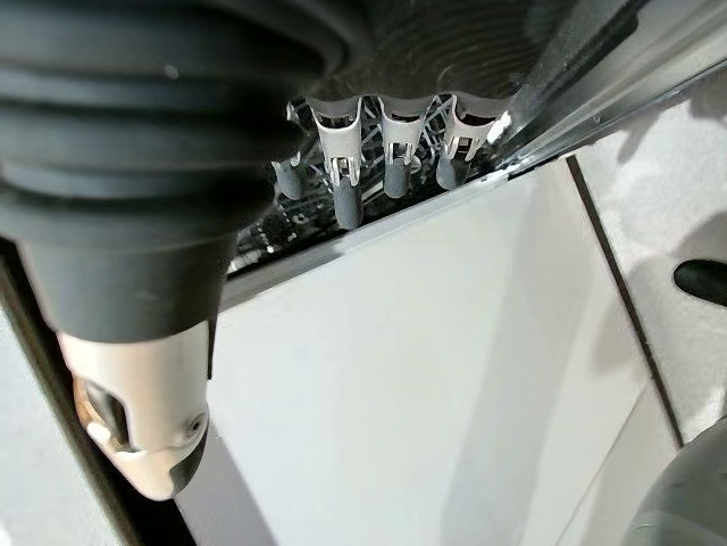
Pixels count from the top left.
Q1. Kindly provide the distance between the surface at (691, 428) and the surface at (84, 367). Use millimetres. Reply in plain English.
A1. Just about 1011 millimetres.

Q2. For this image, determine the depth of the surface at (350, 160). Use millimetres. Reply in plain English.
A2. The surface at (350, 160) sits about 163 millimetres away.

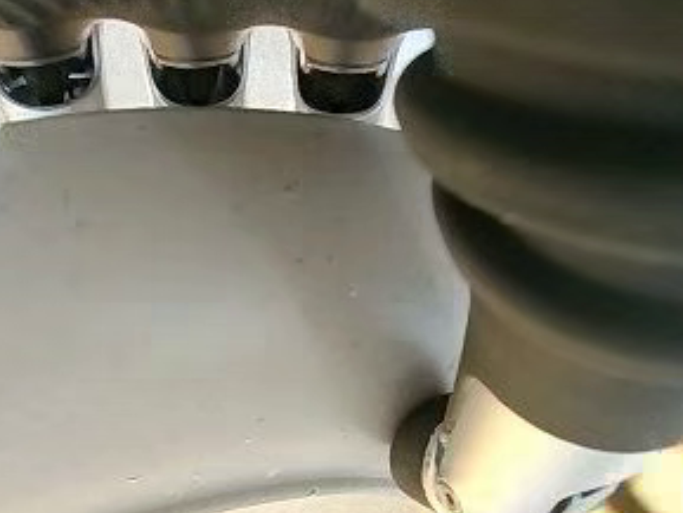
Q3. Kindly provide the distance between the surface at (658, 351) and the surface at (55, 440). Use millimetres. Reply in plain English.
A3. Just about 70 millimetres.

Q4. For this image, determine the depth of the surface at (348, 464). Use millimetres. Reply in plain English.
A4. The surface at (348, 464) sits about 113 millimetres away.

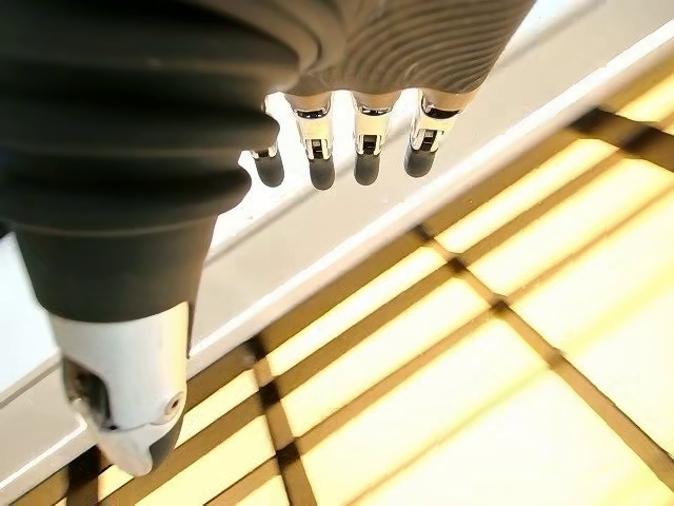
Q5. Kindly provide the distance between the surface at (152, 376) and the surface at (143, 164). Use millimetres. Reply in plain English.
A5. Just about 89 millimetres.

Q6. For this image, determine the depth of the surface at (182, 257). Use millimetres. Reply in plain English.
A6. The surface at (182, 257) sits about 87 millimetres away.

